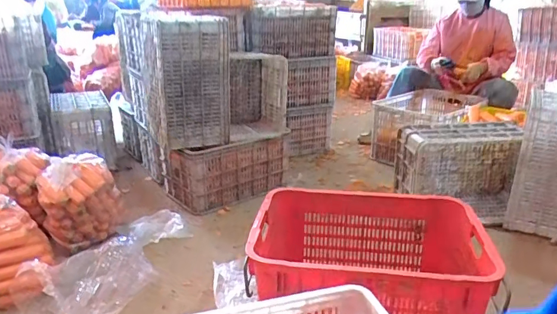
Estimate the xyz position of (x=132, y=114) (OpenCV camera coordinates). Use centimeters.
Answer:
(-91.1, -26.5, 277.5)

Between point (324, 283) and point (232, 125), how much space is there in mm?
1254

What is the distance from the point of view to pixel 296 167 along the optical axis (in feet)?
7.776

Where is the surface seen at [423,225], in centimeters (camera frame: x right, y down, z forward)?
(45.2, 21.4, 139.5)

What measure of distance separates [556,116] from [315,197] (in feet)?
2.973

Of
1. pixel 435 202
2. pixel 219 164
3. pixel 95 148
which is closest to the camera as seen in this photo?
pixel 435 202

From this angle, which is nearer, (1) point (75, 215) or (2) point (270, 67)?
(1) point (75, 215)

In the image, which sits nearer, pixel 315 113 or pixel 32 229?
pixel 32 229

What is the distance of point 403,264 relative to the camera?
4.786 ft

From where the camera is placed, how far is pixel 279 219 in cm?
142.3

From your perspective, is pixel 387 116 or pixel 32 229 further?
pixel 387 116

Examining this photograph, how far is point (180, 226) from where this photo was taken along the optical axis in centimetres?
178.1

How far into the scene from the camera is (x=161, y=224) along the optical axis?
1770mm

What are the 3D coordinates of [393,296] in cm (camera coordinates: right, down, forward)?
(26.4, 32.0, 102.0)

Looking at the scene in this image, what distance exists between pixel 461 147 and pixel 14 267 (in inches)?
66.98

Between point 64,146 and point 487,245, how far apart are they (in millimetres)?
2270

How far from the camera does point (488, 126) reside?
70.92 inches

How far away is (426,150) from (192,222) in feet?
3.283

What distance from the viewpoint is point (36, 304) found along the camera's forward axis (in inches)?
49.65

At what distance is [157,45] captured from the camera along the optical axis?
73.08 inches

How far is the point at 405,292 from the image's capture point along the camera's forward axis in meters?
1.009

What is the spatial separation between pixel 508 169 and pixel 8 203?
202.5 cm

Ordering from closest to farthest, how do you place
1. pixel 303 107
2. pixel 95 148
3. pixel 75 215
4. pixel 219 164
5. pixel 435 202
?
1. pixel 435 202
2. pixel 75 215
3. pixel 219 164
4. pixel 95 148
5. pixel 303 107
